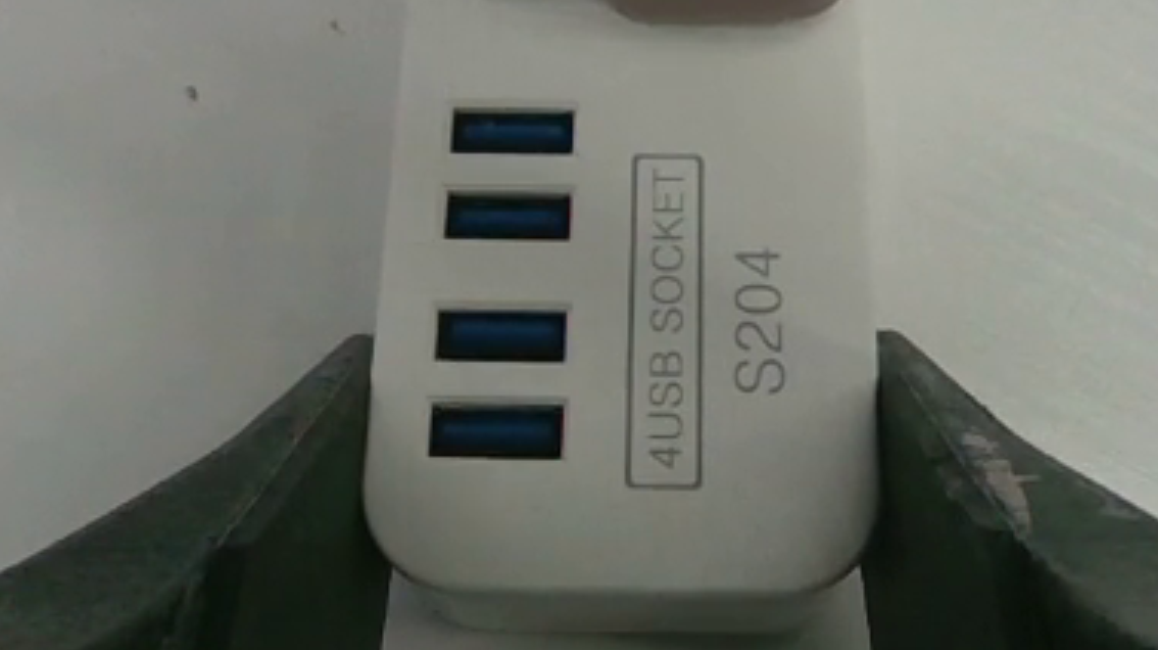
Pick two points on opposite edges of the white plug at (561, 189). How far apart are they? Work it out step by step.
Physical size ≈ 4.7 cm
Edges: (393, 178), (861, 210)
Apparent size = √((861 - 393)² + (210 - 178)²) = 469 px
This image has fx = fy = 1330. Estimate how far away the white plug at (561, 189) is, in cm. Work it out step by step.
Depth = focal length × physical size / apparent size = 1330 × 4.7 / 469 = 13.3 cm
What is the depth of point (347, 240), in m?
0.165
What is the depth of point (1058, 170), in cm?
16.7
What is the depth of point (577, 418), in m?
0.124
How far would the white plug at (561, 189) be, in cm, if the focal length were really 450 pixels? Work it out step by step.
Depth = focal length × physical size / apparent size = 450 × 4.7 / 469 = 4.5 cm
